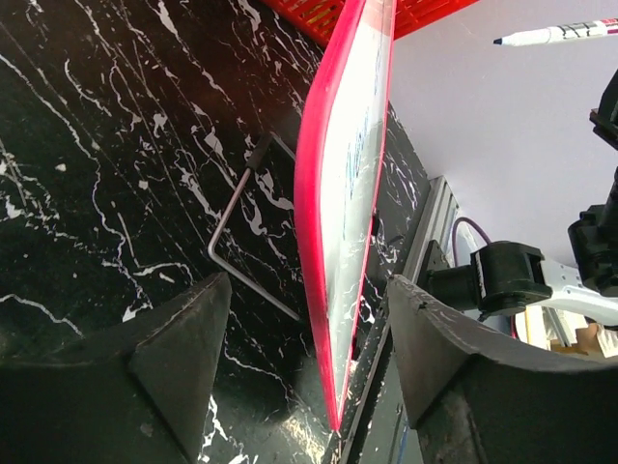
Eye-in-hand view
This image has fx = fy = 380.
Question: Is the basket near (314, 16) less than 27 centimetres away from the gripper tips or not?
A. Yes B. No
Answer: B

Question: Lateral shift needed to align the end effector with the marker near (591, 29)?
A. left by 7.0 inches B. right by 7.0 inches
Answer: B

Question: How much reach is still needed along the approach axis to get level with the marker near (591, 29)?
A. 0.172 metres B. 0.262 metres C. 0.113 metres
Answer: A

